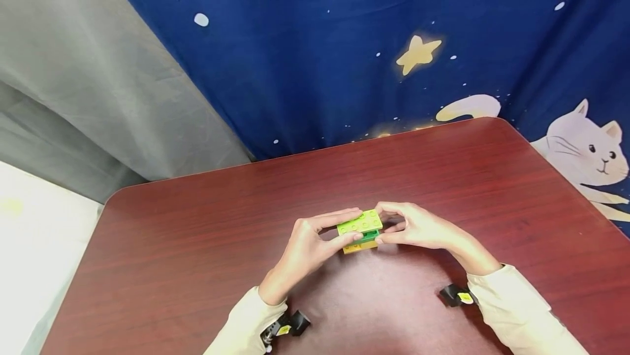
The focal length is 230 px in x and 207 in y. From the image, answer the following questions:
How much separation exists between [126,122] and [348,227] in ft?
1.523

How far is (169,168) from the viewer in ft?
1.853

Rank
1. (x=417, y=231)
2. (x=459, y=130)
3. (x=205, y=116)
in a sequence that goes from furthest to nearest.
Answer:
1. (x=459, y=130)
2. (x=205, y=116)
3. (x=417, y=231)

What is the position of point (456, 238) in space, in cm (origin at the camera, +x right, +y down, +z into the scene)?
(18.2, 9.2, 31.1)

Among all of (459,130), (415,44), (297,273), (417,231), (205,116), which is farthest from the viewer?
(459,130)

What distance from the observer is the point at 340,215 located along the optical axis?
1.073 ft

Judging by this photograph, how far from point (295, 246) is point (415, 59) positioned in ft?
1.313

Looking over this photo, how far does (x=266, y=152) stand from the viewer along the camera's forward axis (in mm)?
567

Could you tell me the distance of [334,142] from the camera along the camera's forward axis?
57.9 cm

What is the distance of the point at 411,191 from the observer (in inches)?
18.72

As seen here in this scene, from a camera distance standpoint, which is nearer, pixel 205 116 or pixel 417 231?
pixel 417 231

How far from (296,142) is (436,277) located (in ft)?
1.335

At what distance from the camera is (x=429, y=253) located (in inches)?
16.09

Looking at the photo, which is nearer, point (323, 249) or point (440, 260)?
point (323, 249)

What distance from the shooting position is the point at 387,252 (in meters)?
0.417

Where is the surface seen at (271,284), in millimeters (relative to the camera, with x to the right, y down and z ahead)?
(-62, 151, 293)

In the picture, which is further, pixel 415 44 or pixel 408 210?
pixel 415 44

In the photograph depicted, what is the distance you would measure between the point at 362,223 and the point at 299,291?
7.13 inches

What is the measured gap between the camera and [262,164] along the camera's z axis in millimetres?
582

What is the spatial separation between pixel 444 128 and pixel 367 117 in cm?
20.7

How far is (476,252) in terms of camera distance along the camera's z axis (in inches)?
11.83

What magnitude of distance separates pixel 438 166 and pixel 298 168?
315mm

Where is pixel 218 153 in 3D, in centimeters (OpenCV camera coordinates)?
(-23.1, -5.9, 52.3)
